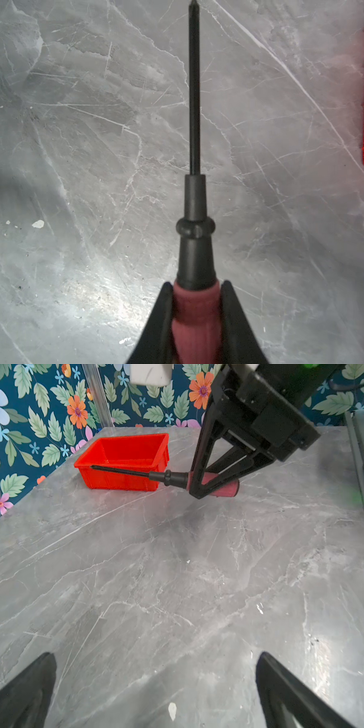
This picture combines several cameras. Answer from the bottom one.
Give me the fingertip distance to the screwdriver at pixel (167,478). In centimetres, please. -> Distance is 18.1 centimetres.
